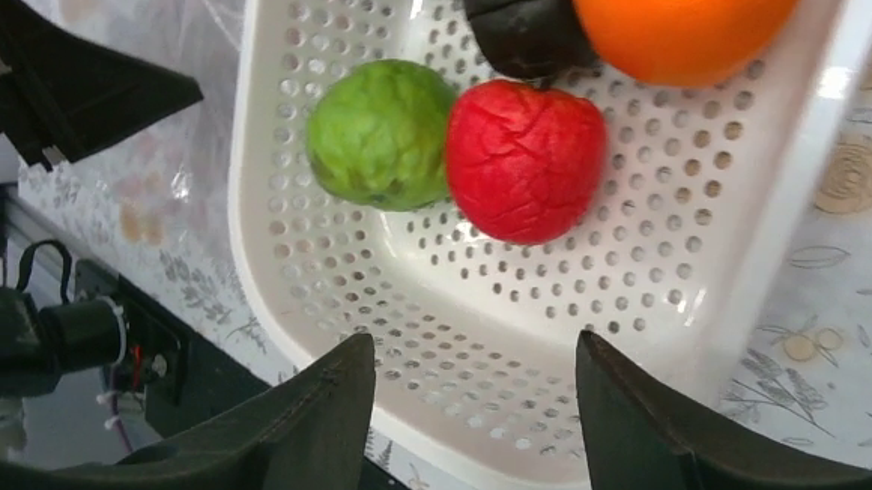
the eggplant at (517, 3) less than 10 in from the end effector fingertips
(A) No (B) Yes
(B)
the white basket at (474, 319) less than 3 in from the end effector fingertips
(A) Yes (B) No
(B)
